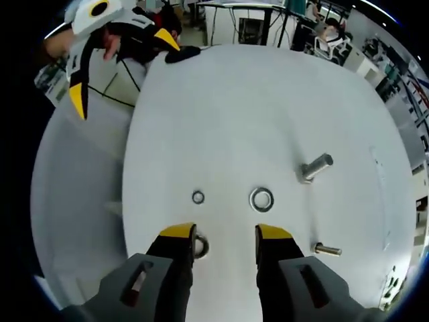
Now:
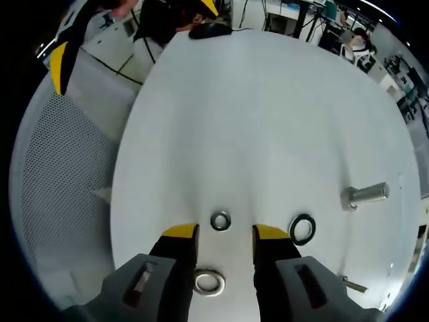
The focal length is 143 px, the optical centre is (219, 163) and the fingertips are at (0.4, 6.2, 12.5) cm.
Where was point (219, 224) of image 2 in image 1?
[197, 198]
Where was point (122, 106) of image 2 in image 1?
[119, 128]
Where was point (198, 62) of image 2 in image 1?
[175, 86]
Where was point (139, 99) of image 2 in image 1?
[134, 122]
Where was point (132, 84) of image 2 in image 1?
[125, 107]
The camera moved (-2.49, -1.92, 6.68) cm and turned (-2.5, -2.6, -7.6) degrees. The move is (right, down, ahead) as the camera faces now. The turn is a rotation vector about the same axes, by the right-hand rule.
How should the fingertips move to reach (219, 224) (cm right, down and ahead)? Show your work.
In image 1: (197, 198)
Lens distortion: too large to triangulate
Depth by eye ≈ 12.3 cm
Right of the camera ≈ 0.0 cm
Down from the camera ≈ 5.6 cm
Offset = (right, down, depth) − fingertips = (0.0, 5.6, 12.3) − (0.4, 6.2, 12.5) = (-0.4, -0.6, -0.2) cm
Between the fingers? yes
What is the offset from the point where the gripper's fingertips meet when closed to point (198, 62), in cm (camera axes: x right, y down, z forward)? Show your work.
In image 1: (175, 86)
Lens distortion: too large to triangulate
Depth by eye ≈ 20.0 cm
Right of the camera ≈ -3.6 cm
Down from the camera ≈ -17.5 cm
Offset = (right, down, depth) − fingertips = (-3.6, -17.5, 20.0) − (0.4, 6.2, 12.5) = (-4.0, -23.7, 7.5) cm
Between the fingers? no
